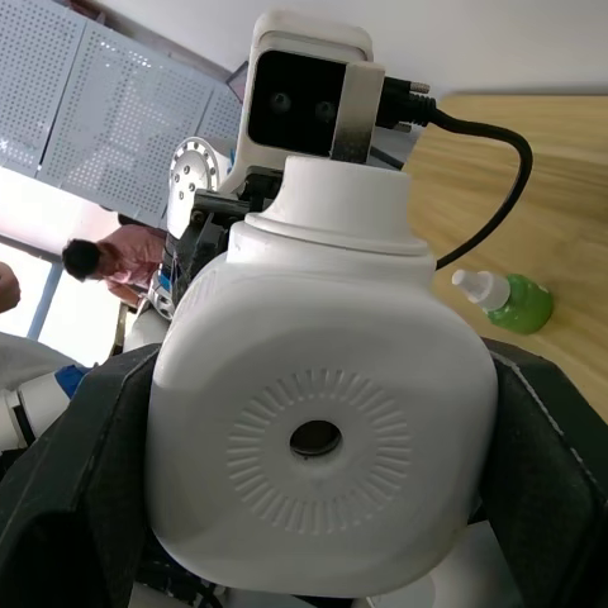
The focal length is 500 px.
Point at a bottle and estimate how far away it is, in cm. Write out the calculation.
Position in the image: (516, 304)
Opposite edges: (454, 272), (547, 319)
Size in pixels = sqrt((547 - 454)**2 + (319 - 272)**2) = 104 px
Physical size ~ 7.7 cm
Depth = focal length * physical size / size in pixels = 500 * 7.7 / 104 = 37.0 cm
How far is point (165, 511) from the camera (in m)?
0.081
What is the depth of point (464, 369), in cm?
7.6
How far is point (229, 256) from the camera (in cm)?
9.0
